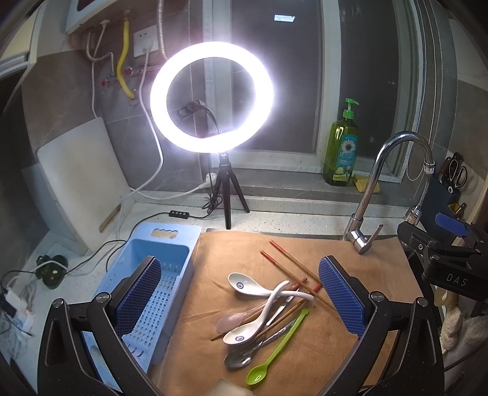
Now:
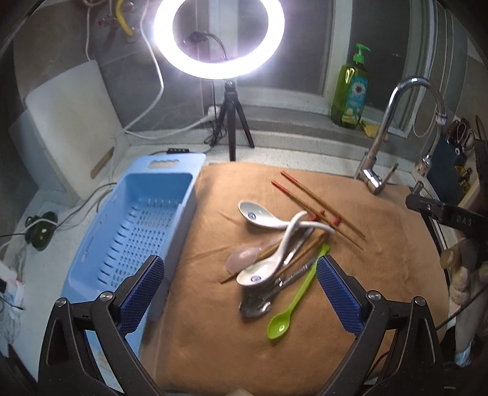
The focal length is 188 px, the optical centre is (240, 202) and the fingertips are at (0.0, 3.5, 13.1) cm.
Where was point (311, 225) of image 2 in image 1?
[292, 294]
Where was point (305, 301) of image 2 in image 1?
[281, 356]
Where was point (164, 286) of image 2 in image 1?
[165, 338]
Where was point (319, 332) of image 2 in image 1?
[292, 382]
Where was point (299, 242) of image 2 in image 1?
[280, 308]
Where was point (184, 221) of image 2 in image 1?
[183, 286]
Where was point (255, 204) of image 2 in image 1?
[243, 275]
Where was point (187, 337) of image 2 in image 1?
[182, 379]
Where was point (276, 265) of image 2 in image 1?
[257, 328]
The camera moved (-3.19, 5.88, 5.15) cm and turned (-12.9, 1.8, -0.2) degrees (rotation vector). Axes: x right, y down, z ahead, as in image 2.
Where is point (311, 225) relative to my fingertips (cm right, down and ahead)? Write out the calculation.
In image 1: (292, 294)
Lens distortion: noticeable, but triangulation still works here
Without the rotation = (292, 294) rotated by (12.9, -1.8, 0.2) degrees = (282, 246)
Shift in x = 282 − 311 = -29 px
Pixels from centre = 282 − 240 = 42 px
Depth = (focal length × move right − pixels from centre × move ahead) / shift = (188 × (-3.19) − 42 × 5.15) / (-29) = (-599.72 − 216.3) / (-29) = -816.02 / (-29) = 28.1 cm
Right of the camera ≈ 11.3 cm
Down from the camera ≈ 3.6 cm
Offset = (right, down, depth) − fingertips = (11.3, 3.6, 28.1) − (0.0, 3.5, 13.1) = (11.3, 0.1, 15.0) cm
Would closing now pinch that exact spot? no
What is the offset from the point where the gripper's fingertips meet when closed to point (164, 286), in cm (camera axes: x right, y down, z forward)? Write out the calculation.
In image 1: (165, 338)
Lens distortion: too large to triangulate
Estimated depth ≈ 23.1 cm
Right of the camera ≈ -10.7 cm
Down from the camera ≈ 11.9 cm
Offset = (right, down, depth) − fingertips = (-10.7, 11.9, 23.1) − (0.0, 3.5, 13.1) = (-10.7, 8.4, 10.0) cm
Would closing now pinch that exact spot? no
